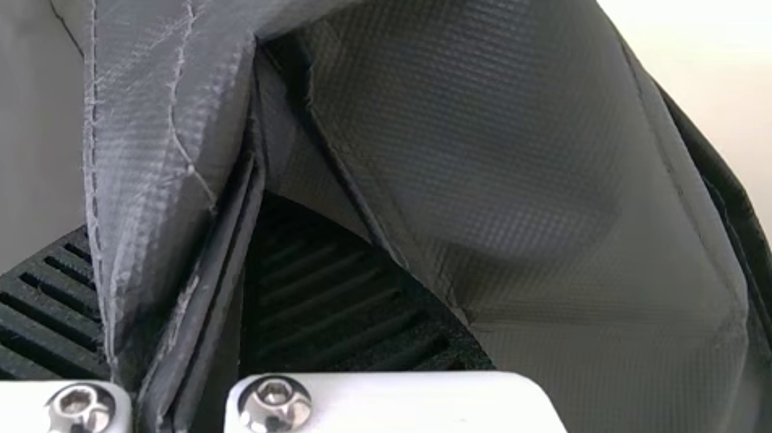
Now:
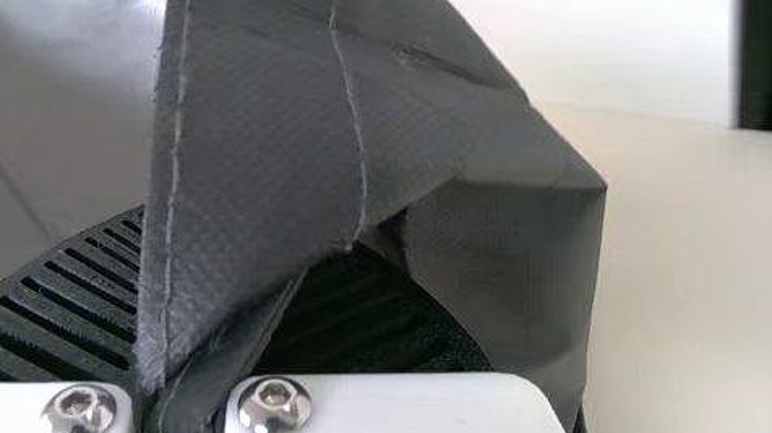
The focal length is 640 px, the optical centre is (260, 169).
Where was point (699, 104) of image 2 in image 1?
out of view
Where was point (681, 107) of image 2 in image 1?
out of view
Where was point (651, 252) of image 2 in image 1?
out of view
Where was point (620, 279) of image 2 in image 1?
out of view
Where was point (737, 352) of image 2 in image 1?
out of view
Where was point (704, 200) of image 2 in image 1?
out of view
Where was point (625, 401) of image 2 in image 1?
out of view
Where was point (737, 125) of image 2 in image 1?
out of view
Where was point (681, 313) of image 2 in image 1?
out of view
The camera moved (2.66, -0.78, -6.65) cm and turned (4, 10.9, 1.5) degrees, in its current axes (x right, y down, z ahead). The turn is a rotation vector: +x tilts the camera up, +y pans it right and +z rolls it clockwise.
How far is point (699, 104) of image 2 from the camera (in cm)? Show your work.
Same point in image 1: out of view, so can't triangulate
Depth ≈ 42.9 cm
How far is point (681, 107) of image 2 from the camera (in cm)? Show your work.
Same point in image 1: out of view, so can't triangulate
Depth ≈ 43.9 cm
